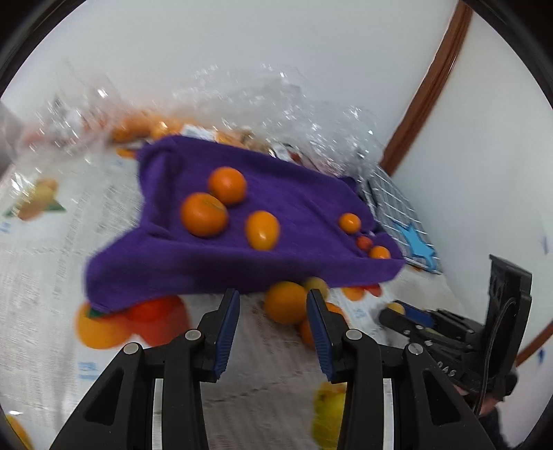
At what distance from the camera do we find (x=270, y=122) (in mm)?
373

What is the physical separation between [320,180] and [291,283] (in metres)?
0.26

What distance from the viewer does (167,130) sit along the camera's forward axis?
27.9cm

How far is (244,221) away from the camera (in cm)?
22.6

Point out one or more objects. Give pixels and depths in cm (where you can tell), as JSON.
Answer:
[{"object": "tabletop", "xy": [45, 312]}, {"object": "purple towel", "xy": [238, 263], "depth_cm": 14.7}]

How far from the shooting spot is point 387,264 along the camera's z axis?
244 millimetres

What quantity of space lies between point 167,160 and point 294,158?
0.820 ft

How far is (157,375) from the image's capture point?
0.06 metres

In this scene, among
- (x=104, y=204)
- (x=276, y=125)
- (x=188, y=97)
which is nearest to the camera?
(x=104, y=204)

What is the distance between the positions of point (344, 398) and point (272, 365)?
0.07 m

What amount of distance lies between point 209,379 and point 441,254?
0.73 meters

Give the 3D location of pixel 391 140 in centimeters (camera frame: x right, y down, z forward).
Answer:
(42.6, -36.0, 62.2)

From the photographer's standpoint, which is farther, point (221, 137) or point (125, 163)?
point (221, 137)

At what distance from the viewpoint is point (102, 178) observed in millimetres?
179

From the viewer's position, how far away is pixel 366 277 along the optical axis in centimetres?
23.3

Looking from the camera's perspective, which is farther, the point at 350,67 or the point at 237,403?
the point at 350,67

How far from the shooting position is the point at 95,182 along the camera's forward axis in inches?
6.68

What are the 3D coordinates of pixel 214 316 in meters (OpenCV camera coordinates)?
(-0.026, 0.035, 0.089)
